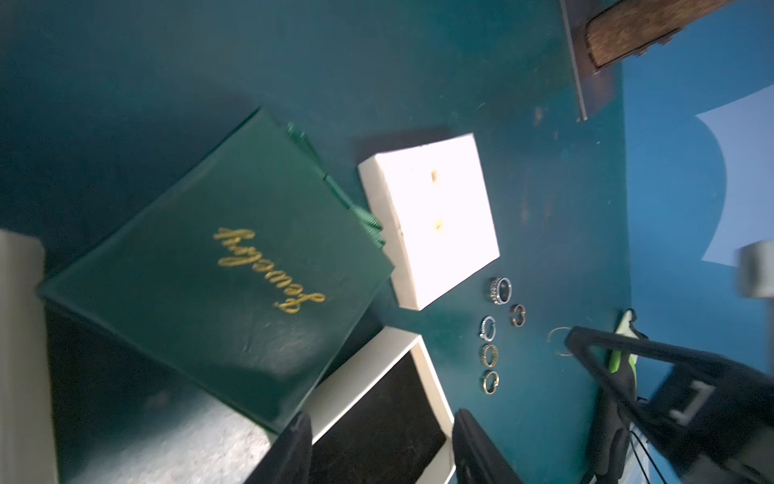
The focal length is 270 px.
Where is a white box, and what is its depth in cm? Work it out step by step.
Pixel: (423, 184)
Endpoints: (414, 147), (450, 289)
Size in pixels = sqrt((450 - 414)**2 + (289 - 147)**2) = 146 px
True size ~ 8.4 cm
Distance from the camera = focal length * true size / size in pixels = 270 * 8.4 / 146 = 15.5 cm
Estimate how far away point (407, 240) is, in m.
0.151
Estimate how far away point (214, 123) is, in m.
0.119
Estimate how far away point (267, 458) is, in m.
0.070
